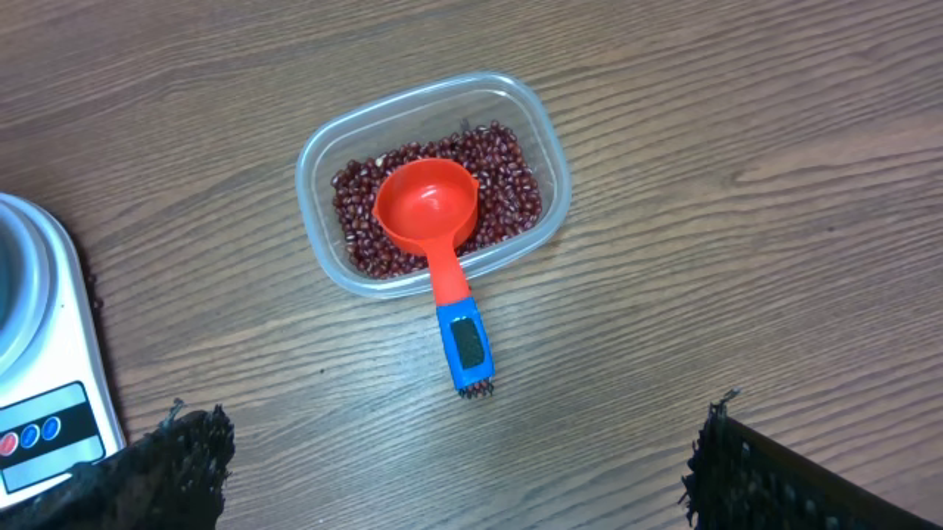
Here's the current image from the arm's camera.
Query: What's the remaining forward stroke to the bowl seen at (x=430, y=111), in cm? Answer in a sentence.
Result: Along the gripper's pointing direction, the bowl seen at (x=430, y=111) lies ahead of the fingertips by 24.7 centimetres.
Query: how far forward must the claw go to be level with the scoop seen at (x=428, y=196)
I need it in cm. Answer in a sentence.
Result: Along where the gripper points, the separation between its tips and the scoop seen at (x=428, y=196) is 23.9 centimetres.
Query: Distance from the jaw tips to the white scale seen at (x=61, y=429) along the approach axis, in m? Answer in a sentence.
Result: The forward offset of the white scale seen at (x=61, y=429) from the gripper's fingertips along the tool axis is 0.168 metres.
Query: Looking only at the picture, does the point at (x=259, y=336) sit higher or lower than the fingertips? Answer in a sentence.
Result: The point at (x=259, y=336) is higher in the picture.
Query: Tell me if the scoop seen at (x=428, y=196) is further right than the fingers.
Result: no
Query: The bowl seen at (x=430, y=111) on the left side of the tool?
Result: yes
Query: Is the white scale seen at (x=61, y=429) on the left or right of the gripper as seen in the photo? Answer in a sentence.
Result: With respect to the fingers, the white scale seen at (x=61, y=429) is located on the left.
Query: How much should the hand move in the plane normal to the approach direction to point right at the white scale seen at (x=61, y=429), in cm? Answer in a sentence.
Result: The alignment correction needed for the white scale seen at (x=61, y=429) in the tool frame is 27.3 centimetres left and 16.2 centimetres down.
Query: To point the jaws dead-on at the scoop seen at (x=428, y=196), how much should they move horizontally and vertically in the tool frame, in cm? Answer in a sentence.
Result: The in-plane displacement from the gripper axis to the scoop seen at (x=428, y=196) amounts to 2.8 centimetres left and 2.2 centimetres down.
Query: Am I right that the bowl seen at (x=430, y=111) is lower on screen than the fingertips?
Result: No.
